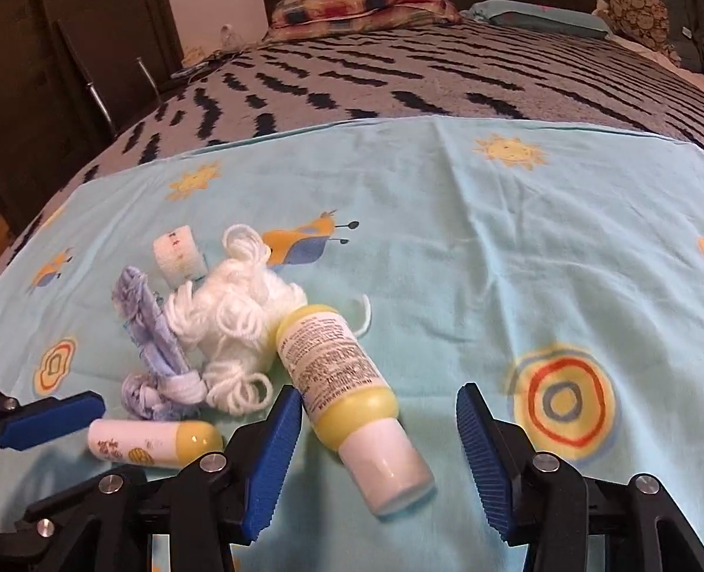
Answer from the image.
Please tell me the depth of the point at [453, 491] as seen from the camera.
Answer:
approximately 10.2 centimetres
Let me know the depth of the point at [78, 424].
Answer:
approximately 12.2 centimetres
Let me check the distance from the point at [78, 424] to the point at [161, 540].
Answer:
approximately 6.5 centimetres
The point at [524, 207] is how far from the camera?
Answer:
approximately 19.2 centimetres
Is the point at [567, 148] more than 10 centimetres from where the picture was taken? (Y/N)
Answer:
Y
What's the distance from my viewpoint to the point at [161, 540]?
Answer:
approximately 10.3 centimetres
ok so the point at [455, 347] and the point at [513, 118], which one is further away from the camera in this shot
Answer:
the point at [513, 118]
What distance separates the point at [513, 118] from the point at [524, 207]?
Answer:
approximately 17.2 centimetres
